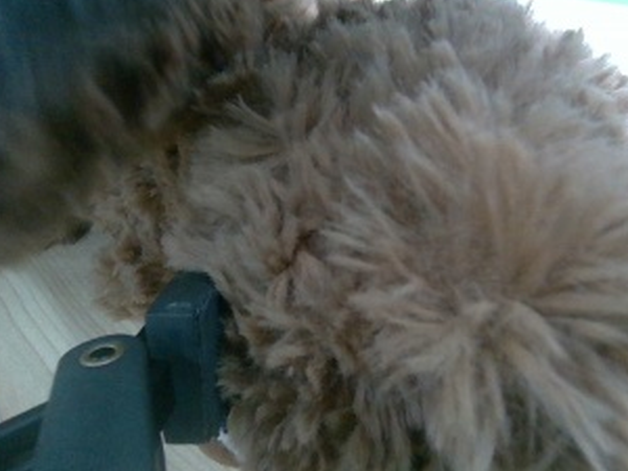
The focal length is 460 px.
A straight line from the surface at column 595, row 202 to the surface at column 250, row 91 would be 2.6 in long.
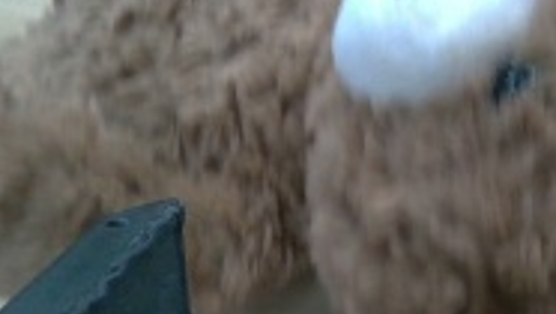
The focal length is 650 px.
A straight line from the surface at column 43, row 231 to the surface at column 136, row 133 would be 1.5 in long.
